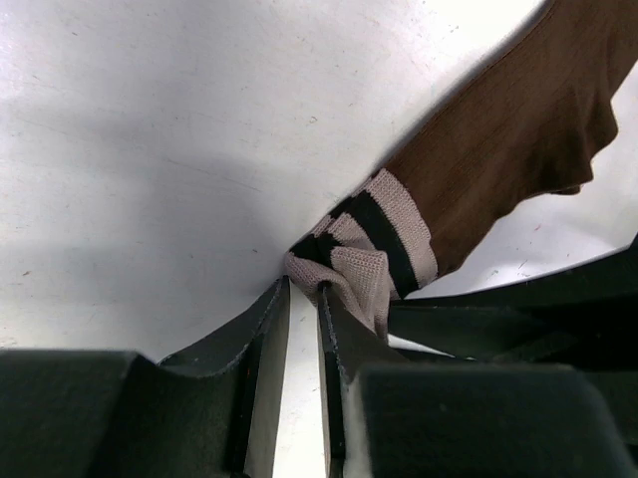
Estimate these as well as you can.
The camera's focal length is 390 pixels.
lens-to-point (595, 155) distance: 21.9 cm
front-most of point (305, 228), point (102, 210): point (102, 210)
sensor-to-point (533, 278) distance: 15.5 cm
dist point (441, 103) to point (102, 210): 12.2 cm
